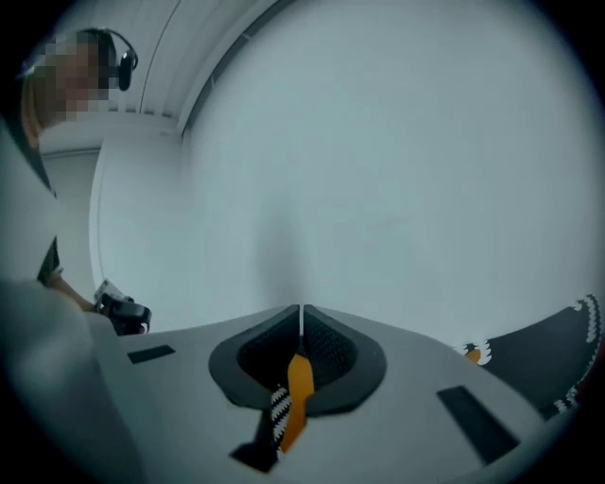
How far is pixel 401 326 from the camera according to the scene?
1.009 ft

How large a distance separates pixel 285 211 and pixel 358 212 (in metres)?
0.25

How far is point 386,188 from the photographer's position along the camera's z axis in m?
0.30

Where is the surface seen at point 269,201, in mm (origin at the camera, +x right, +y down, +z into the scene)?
(-127, -139, 530)

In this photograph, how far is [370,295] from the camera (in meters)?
0.36

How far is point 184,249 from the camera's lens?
3.603 feet

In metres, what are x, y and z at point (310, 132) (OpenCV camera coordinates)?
(0.024, -0.338, 0.397)

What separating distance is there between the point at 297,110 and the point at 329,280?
598 mm

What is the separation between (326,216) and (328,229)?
0.04m

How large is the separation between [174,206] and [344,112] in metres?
1.57

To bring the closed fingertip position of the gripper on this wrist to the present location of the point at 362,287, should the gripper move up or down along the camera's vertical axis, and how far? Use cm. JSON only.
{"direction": "down", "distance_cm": 8.5}

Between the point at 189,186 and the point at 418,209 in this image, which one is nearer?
the point at 418,209

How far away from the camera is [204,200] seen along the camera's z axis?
2.915 ft

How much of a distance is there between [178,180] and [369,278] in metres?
1.82

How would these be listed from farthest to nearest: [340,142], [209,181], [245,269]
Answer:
[209,181]
[245,269]
[340,142]

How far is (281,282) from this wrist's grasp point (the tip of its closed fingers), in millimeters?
455

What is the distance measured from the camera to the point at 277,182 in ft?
1.64

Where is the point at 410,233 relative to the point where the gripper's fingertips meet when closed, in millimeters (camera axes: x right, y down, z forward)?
(256, -63, 178)

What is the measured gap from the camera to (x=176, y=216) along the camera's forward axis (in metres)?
1.09

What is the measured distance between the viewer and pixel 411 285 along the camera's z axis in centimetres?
29.1

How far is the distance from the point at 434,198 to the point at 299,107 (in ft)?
1.68

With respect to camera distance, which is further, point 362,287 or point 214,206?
point 214,206

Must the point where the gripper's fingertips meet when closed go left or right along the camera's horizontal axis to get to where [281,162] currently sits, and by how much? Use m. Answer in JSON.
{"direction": "left", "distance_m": 0.072}

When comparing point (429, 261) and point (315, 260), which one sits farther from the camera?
point (315, 260)

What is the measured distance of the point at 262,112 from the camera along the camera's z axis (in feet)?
1.67

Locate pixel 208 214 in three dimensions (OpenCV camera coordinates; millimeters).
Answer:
(-640, -163, 856)

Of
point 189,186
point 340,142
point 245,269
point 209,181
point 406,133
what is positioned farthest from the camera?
point 189,186
